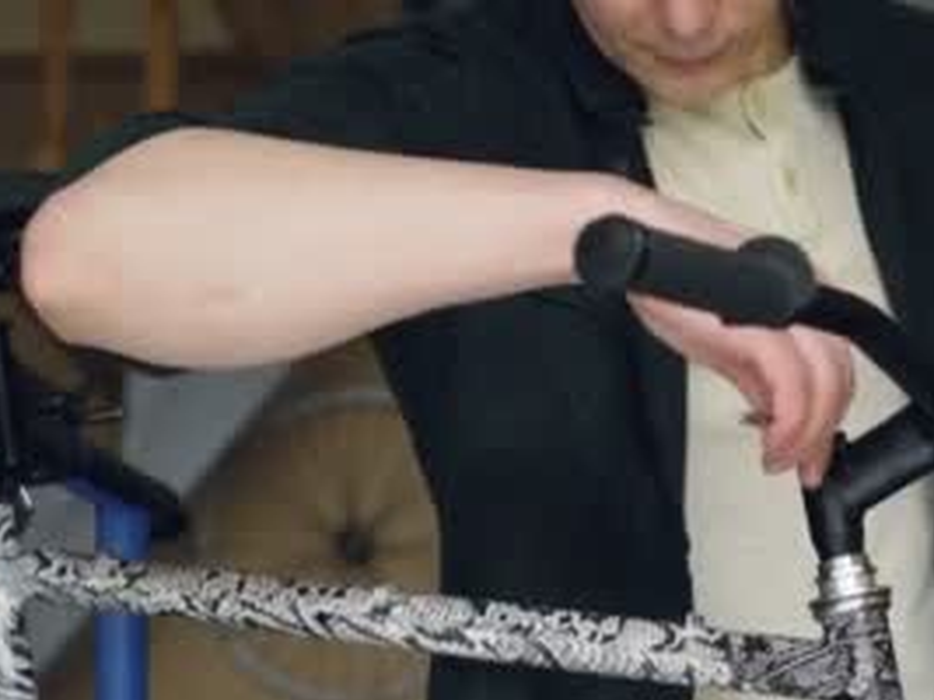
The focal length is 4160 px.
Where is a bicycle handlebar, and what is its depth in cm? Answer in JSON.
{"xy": [813, 302], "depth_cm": 199.0}
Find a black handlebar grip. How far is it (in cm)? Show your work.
Location: (697, 271)
Edges: (575, 250), (813, 292)
Span in pixels = √((813 - 575)² + (292 - 250)²) = 242 px
Real span ≈ 11.4 cm
Depth = focal length × real span / span in pixels = 4160 × 11.4 / 242 = 196.0 cm
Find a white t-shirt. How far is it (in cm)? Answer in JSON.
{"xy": [774, 579], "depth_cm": 238.8}
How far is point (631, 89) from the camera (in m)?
2.42
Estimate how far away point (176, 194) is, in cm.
209.7
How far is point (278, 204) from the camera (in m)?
2.08
